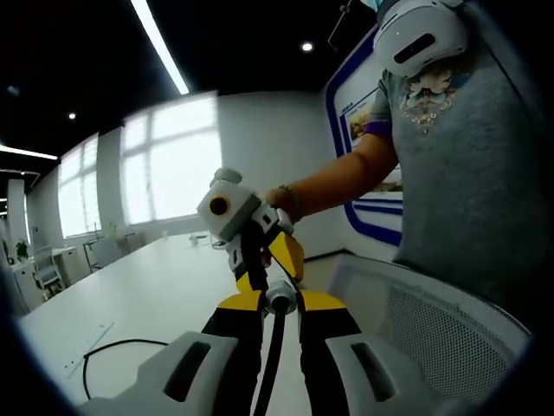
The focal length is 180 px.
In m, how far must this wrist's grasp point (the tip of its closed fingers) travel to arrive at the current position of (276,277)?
0.526

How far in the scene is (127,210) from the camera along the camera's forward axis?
232.1cm

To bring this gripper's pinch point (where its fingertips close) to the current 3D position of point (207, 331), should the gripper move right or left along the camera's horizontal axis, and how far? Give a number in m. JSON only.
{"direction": "left", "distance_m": 0.035}

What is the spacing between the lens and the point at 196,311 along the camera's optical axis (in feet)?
1.401

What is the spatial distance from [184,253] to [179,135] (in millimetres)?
2127

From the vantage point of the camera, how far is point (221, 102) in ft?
7.846

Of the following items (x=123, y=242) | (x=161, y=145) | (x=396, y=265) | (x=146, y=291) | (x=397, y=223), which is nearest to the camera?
(x=396, y=265)

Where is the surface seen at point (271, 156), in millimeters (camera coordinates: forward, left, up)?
(2488, 106, 737)

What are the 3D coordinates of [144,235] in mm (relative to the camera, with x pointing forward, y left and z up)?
(2356, 2155, -419)

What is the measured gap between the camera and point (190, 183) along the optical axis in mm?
2425

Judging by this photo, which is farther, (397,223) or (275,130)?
(275,130)

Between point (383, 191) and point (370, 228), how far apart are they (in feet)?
1.707

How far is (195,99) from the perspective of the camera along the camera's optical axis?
2.353 meters

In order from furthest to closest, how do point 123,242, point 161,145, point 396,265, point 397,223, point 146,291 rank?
1. point 161,145
2. point 123,242
3. point 397,223
4. point 146,291
5. point 396,265

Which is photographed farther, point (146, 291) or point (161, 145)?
point (161, 145)

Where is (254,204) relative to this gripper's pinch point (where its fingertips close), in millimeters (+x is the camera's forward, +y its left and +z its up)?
(121, 36, 64)

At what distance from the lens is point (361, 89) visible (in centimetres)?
153.5

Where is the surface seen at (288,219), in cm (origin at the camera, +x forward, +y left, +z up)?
(20.9, -1.1, -1.2)

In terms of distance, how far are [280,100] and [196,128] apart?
1.331 m

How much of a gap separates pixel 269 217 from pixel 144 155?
10.397 ft

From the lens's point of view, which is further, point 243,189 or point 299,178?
point 299,178

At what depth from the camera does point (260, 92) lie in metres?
2.422

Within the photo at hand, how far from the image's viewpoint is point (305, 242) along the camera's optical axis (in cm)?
262.1

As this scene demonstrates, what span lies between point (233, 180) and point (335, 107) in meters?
2.523

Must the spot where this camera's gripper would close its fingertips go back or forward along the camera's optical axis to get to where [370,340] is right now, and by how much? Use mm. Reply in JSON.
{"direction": "back", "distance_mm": 63}

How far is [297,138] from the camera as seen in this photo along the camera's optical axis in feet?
8.198

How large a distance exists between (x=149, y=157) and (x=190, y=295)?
9.157 feet
